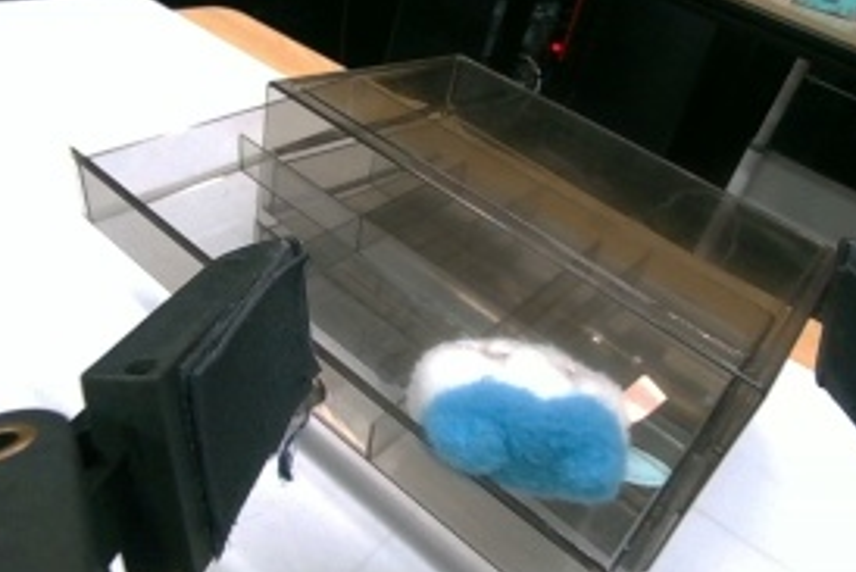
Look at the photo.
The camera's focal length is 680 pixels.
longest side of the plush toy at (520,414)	6.0 cm
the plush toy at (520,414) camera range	17.0 cm
